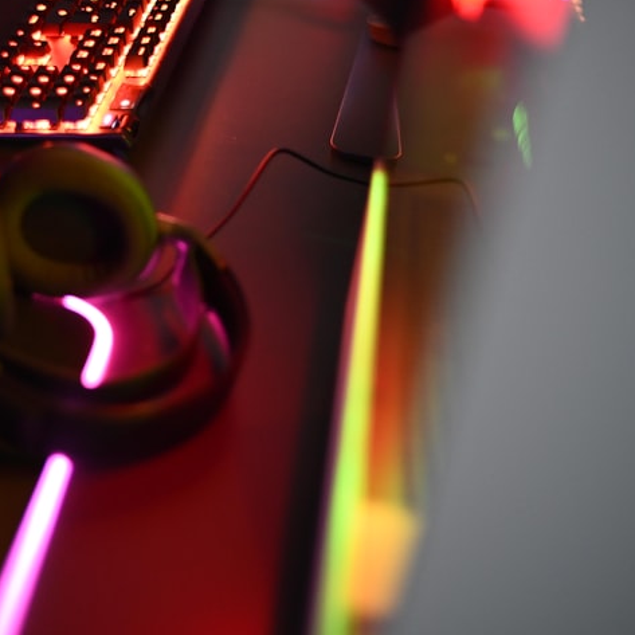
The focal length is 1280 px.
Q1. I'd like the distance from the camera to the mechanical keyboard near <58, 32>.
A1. Around 103.3 centimeters.

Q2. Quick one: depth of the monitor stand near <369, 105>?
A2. Somewhere near 100.0 centimeters.

